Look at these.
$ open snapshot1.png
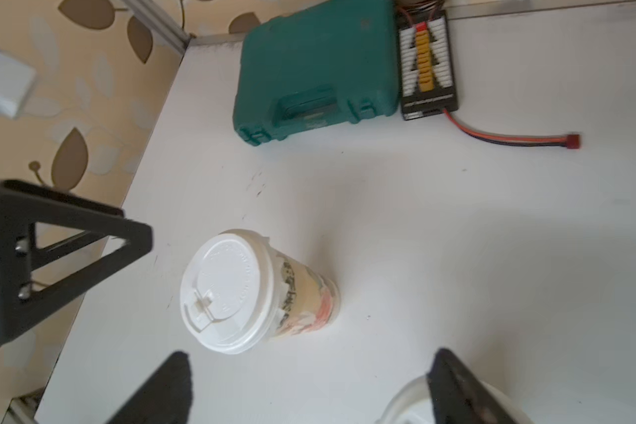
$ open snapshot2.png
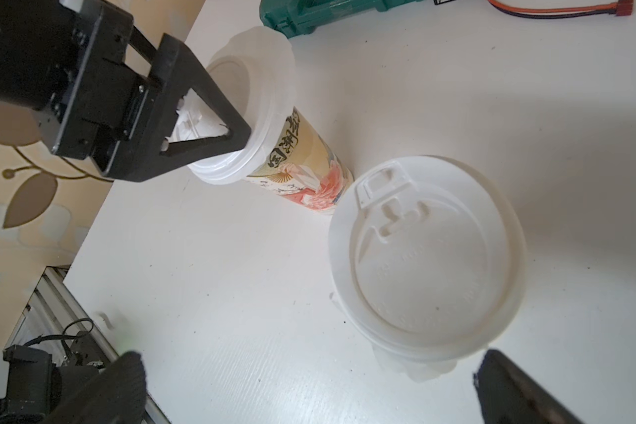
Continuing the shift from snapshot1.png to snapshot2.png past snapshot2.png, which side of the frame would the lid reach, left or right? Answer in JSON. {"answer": "right"}
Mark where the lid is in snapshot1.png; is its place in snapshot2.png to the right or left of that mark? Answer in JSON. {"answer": "right"}
